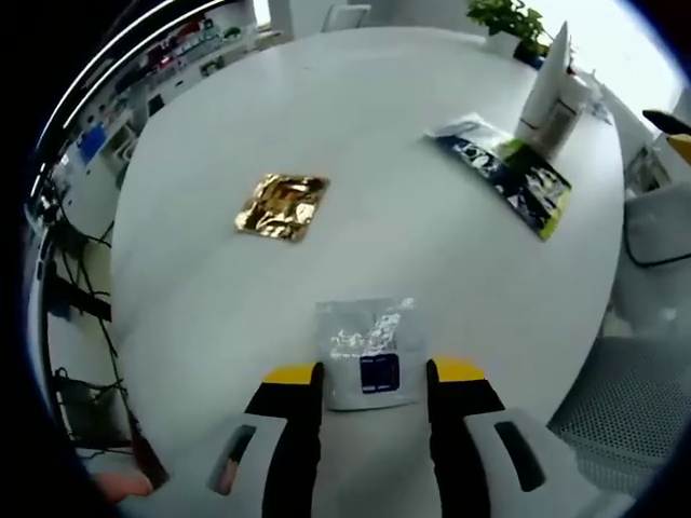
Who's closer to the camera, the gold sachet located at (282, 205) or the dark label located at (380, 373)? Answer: the dark label
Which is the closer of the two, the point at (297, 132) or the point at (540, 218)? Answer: the point at (540, 218)
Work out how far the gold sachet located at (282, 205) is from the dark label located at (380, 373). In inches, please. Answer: approx. 5.6 in
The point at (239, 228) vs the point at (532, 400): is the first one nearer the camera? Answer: no
